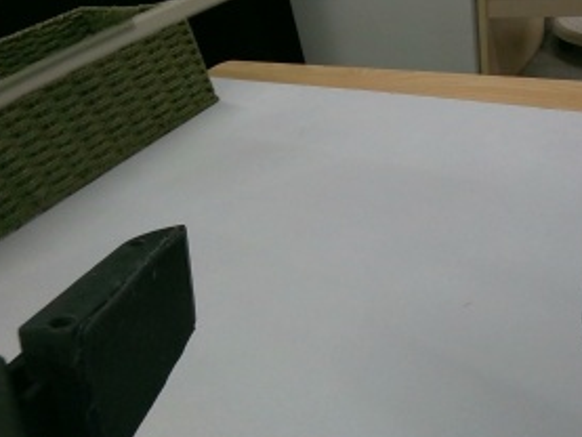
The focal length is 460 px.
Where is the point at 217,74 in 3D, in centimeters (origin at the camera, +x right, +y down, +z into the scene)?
(-11.0, -22.1, 71.7)

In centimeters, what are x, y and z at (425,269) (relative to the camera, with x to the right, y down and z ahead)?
(8.2, 3.1, 27.2)

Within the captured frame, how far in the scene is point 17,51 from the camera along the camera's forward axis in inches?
25.64

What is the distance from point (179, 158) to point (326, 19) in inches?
56.59

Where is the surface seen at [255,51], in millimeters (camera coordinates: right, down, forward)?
(-110, -540, 1494)

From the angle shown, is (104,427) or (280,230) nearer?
(104,427)

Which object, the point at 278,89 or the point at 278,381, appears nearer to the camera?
the point at 278,381

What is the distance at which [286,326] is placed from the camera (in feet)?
0.893

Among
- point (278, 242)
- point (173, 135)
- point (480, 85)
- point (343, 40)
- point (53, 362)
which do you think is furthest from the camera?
point (343, 40)

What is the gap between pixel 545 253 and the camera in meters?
0.251

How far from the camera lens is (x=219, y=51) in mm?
1402

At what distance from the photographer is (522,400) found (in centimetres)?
19.4

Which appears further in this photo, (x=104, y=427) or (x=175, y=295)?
(x=175, y=295)

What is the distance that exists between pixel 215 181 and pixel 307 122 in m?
0.115

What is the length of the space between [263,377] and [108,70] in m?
0.379

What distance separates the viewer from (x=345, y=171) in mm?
380

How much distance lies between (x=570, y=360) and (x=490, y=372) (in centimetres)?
3.7

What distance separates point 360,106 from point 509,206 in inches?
8.65

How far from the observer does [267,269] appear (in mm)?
316

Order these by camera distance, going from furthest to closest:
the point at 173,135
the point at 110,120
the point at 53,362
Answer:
the point at 173,135 > the point at 110,120 > the point at 53,362

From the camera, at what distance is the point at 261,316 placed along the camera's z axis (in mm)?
285

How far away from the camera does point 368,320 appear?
0.256m

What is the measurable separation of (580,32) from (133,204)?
174.2 cm
